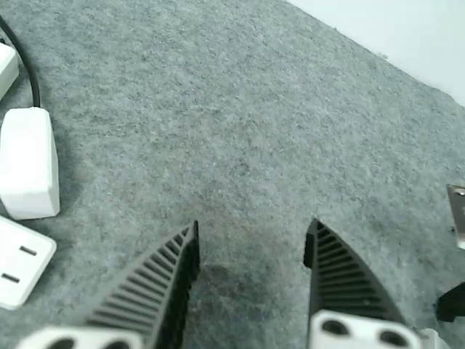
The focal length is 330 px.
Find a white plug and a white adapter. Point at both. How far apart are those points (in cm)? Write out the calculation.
White plug: pixel (7, 52), depth ≈ 17.8 cm
White adapter: pixel (30, 187), depth ≈ 14.1 cm
Difference across the image ≈ 8.0 cm
Depth difference = 17.8 − 14.1 = 3.7 cm
Total distance = √(difference across the image² + depth difference²) = √(8.0² + 3.7²) = 8.8 cm
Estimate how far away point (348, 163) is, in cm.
29.5
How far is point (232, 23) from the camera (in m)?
0.323
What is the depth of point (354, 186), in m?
0.283
